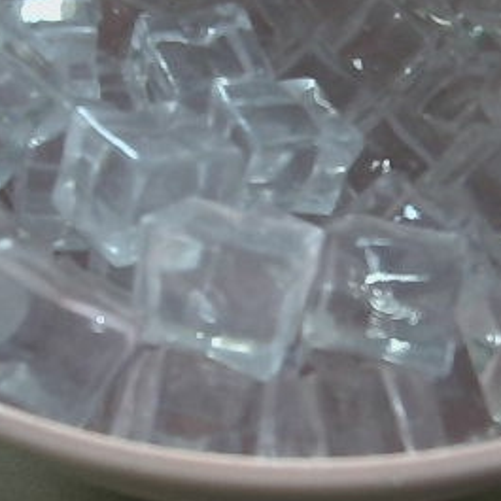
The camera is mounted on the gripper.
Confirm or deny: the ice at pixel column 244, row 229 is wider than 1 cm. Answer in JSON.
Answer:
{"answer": true}
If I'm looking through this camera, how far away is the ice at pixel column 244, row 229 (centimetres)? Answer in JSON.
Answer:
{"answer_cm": 14.6}
